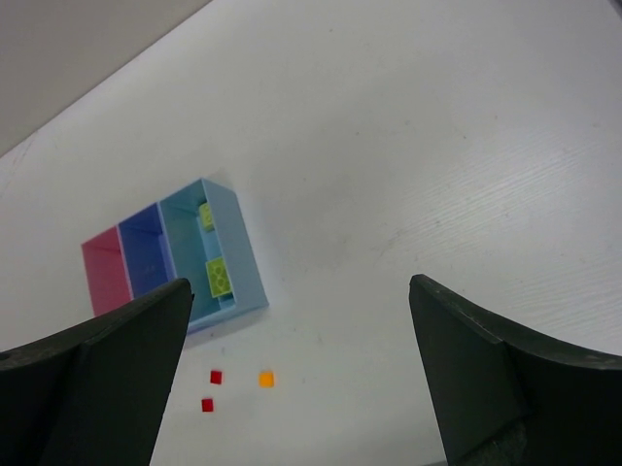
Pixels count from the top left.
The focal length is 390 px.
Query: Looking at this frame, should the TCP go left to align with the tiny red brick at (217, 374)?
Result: yes
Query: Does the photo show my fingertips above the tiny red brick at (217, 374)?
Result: yes
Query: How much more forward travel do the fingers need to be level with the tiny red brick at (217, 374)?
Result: 4.1 inches
